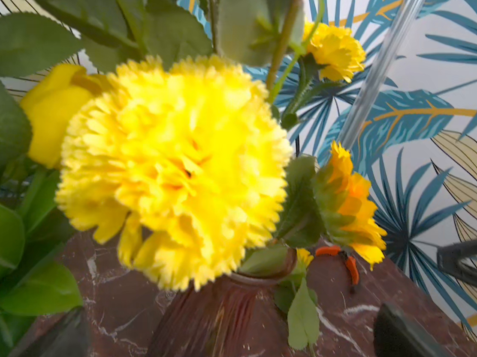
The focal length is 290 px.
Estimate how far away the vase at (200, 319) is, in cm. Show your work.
Physical size ≈ 7.9 cm
Opposite edges: (169, 304), (244, 342)
Apparent size = sqrt((244 - 169)^2 + (342 - 304)^2) = 84 px
Distance from the camera = focal length * physical size / apparent size = 290 * 7.9 / 84 = 27.3 cm
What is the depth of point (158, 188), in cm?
7.6
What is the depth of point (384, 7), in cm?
70.3
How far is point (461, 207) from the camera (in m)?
0.616
